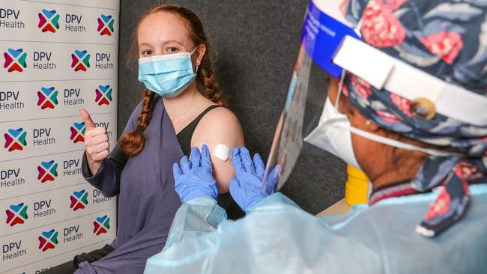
What's the actual width across the blue nitrile glove seen at (251, 179)?
=> 0.3 feet
Depth reading at the blue nitrile glove seen at (251, 179)?
=> 5.2 feet
